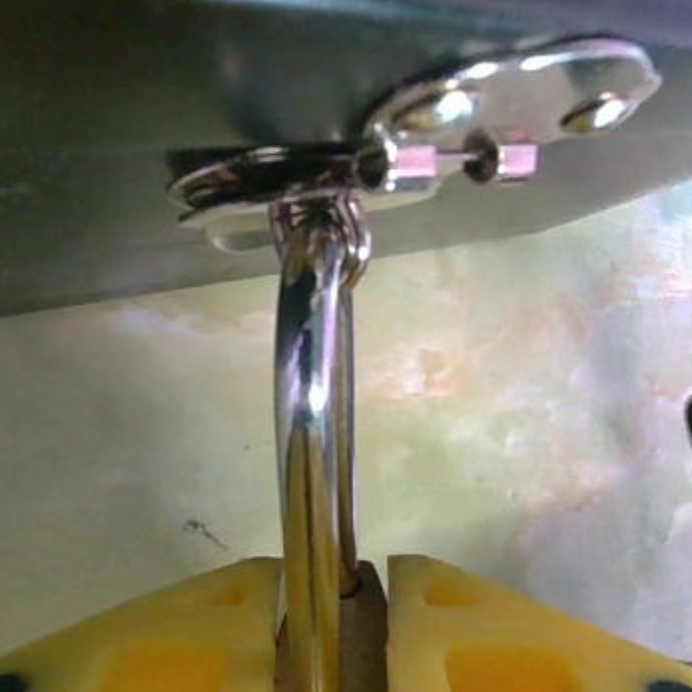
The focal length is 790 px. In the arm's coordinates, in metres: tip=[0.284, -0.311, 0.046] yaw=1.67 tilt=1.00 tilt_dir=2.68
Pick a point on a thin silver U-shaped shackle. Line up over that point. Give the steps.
Thin silver U-shaped shackle: at (316, 405)
Spot straight below the gripper: (205, 545)
Error right in the image ≈ -0.025 m (as if seen from straight overhead; perspective puts the point's pixel right of the landing spot)
Error up in the image ≈ 0.012 m
Image right, in the arm's axes = (cos(yaw), sin(yaw)) = (cos(1.67), sin(1.67)) = (-0.099, 0.995)
Image up, in the arm's axes = (-sin(yaw), cos(yaw)) = (-0.995, -0.099)
Move = error right · image right + error up · image up = -0.025 · (-0.099, 0.995) + 0.012 · (-0.995, -0.099) = (-0.009, -0.026) m
Goal = tip + move = (0.284, -0.311) + (-0.009, -0.026) = (0.275, -0.337) m
Distance to move = √((-0.009)² + (-0.026)²) = 0.028 m
Lined up already (within 0.02 m)? 0.028 ≥ 0.02, so no
